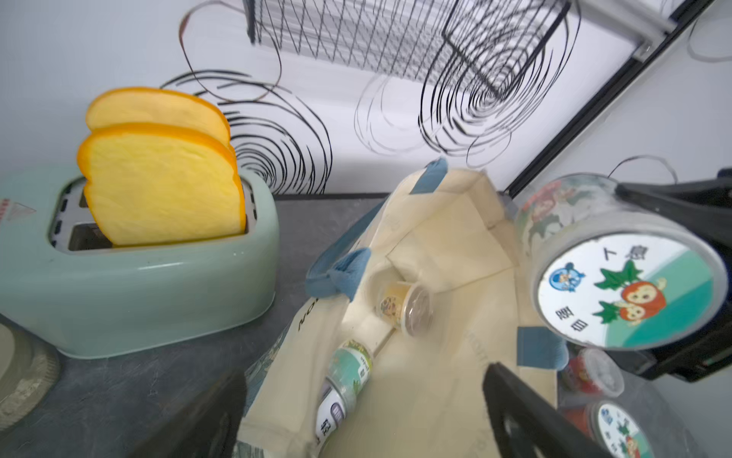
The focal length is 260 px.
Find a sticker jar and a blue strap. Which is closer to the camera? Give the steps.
Sticker jar: at (629, 280), depth: about 13.9 cm
Blue strap: at (435, 172), depth: about 22.3 cm
Depths: 13.9 < 22.3
Closer: sticker jar
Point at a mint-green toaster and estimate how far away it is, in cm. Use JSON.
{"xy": [105, 301], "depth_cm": 21.3}
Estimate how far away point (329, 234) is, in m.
0.484
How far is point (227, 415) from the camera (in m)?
0.082
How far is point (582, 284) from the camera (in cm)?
14.9
